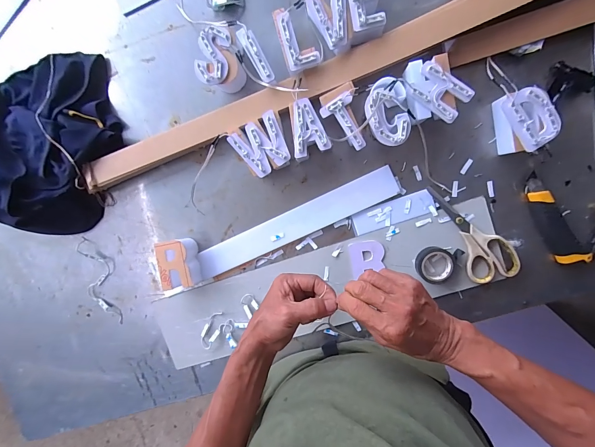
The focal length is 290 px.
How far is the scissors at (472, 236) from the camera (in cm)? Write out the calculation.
Edge pixels: (431, 187), (477, 283)
Actual size across the line of sight ≈ 17.3 cm
Size in pixels = √((477 − 431)² + (283 − 187)²) = 106 px
Distance from the camera = focal length × actual size / size in pixels = 290 × 17.3 / 106 = 47.3 cm
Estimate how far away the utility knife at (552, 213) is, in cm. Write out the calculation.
Edge pixels: (528, 176), (588, 262)
Actual size across the line of sight ≈ 16.4 cm
Size in pixels = √((588 − 528)² + (262 − 176)²) = 105 px
Distance from the camera = focal length × actual size / size in pixels = 290 × 16.4 / 105 = 45.3 cm
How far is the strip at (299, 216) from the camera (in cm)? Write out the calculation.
Edge pixels: (200, 269), (395, 177)
Actual size across the line of sight ≈ 37.5 cm
Size in pixels = √((395 − 200)² + (269 − 177)²) = 216 px
Distance from the camera = focal length × actual size / size in pixels = 290 × 37.5 / 216 = 50.3 cm
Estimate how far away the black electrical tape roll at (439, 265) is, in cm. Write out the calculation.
Edge pixels: (414, 264), (457, 264)
Actual size across the line of sight ≈ 7.0 cm
Size in pixels = 457 − 414 = 43 px
Distance from the camera = focal length × actual size / size in pixels = 290 × 7.0 / 43 = 47.2 cm
